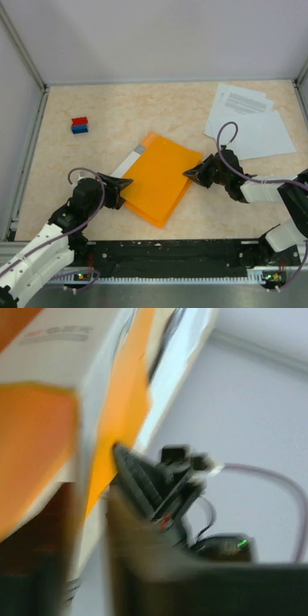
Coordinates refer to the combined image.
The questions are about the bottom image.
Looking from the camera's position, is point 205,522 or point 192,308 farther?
point 205,522

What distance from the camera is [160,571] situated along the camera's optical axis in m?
0.042

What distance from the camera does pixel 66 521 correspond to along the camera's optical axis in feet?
0.330

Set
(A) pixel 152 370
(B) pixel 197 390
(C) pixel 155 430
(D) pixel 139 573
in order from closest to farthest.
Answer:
(D) pixel 139 573
(A) pixel 152 370
(C) pixel 155 430
(B) pixel 197 390

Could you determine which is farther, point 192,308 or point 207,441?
point 207,441

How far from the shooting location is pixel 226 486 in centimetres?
88.9

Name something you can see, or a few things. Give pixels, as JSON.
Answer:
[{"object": "folder", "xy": [10, 455]}]

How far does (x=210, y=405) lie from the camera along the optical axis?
933 millimetres

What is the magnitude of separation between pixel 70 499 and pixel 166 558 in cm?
5.7

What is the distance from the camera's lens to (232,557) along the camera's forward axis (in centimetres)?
40.6

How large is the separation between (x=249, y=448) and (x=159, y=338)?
0.507 m

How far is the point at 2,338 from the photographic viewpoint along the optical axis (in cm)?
17.4

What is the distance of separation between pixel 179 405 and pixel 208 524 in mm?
303

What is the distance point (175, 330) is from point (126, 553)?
1.643ft

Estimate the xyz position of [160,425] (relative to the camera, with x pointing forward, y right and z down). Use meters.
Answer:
(0.918, 0.013, -0.092)

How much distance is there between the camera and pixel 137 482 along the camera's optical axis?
1.199 ft

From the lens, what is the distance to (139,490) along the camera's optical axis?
0.364 metres

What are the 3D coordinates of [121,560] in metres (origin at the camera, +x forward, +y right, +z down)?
(0.072, -0.007, 0.020)
